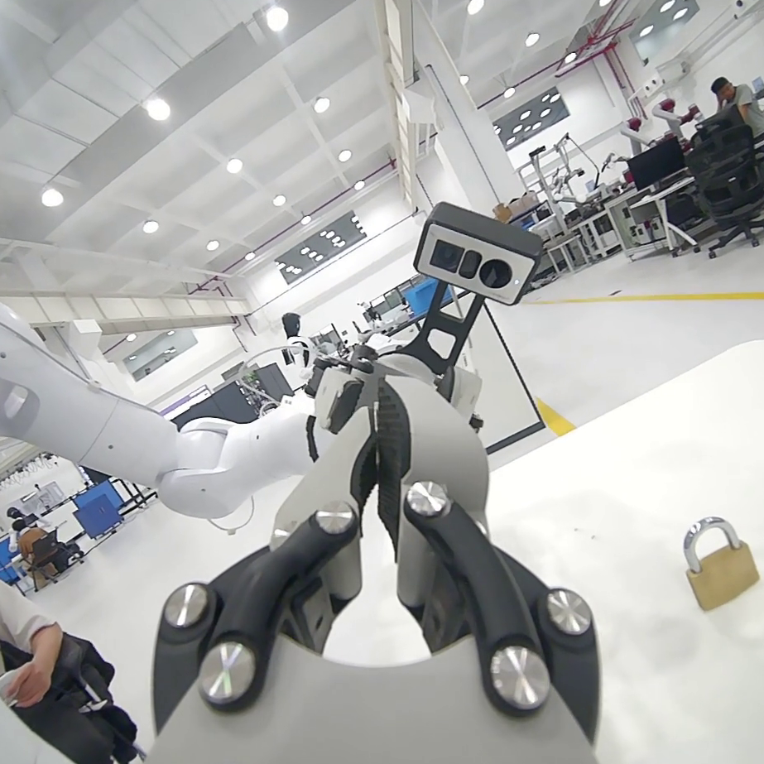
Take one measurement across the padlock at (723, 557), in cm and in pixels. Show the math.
Actual size ≈ 4.3 cm
Opposite edges: (686, 572), (749, 547)
Size in pixels = √((749 - 686)² + (572 - 547)²) = 68 px
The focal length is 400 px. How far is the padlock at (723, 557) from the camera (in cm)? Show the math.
Depth = focal length × actual size / size in pixels = 400 × 4.3 / 68 = 25.3 cm
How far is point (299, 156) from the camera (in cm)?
555.4
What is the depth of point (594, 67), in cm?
590.2
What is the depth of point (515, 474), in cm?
54.1
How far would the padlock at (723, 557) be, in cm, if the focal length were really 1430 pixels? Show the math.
Depth = focal length × actual size / size in pixels = 1430 × 4.3 / 68 = 90.4 cm
